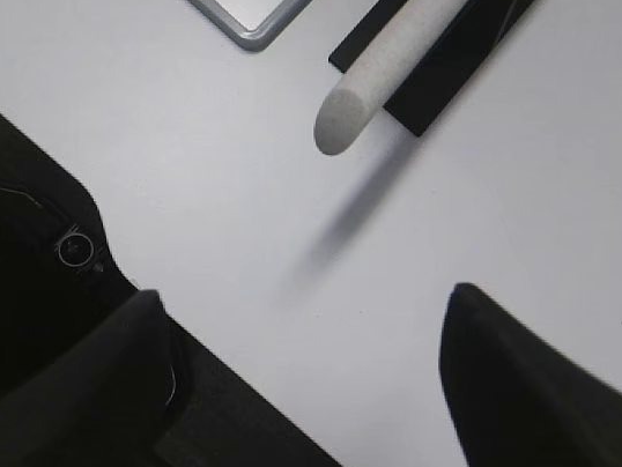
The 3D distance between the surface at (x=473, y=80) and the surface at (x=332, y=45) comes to 9.6 cm.
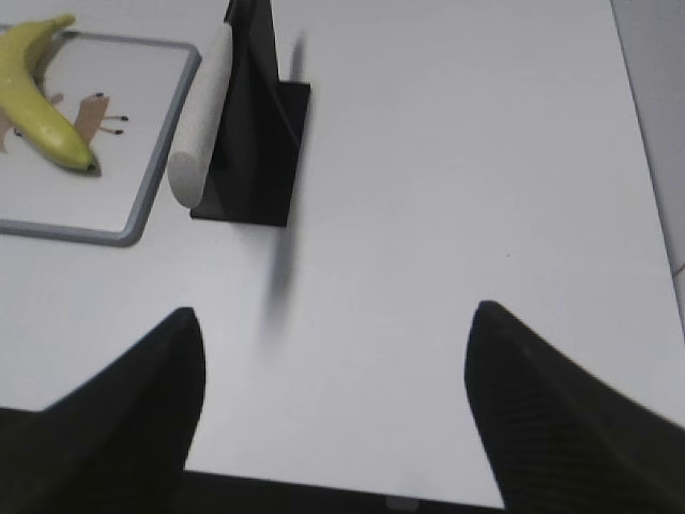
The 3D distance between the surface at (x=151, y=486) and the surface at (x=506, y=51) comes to 52.3 cm.
